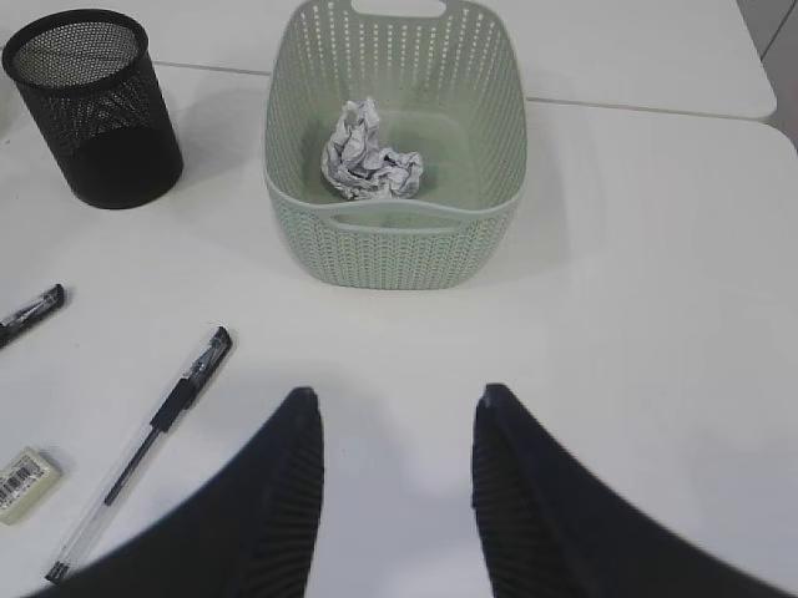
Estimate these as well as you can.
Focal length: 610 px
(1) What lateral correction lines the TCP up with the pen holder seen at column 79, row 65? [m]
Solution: left by 0.208 meters
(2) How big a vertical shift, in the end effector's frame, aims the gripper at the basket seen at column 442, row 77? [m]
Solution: up by 0.015 meters
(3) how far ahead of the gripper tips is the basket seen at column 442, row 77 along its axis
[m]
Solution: 0.402 meters
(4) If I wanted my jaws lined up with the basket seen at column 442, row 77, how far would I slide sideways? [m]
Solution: right by 0.044 meters
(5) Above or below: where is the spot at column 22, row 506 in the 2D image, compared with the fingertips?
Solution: below
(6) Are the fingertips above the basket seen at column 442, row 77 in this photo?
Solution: no
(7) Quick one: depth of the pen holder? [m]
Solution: 0.419 meters
